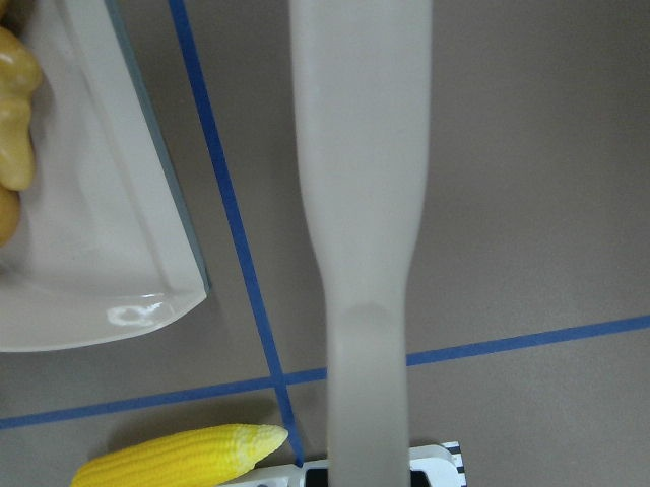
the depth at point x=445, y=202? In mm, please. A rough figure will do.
328 mm
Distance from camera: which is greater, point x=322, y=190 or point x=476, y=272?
point x=476, y=272
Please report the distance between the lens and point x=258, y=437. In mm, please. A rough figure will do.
359 mm
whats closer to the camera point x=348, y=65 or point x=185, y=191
point x=348, y=65
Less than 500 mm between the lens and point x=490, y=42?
yep
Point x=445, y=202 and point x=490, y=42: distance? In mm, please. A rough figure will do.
106 mm
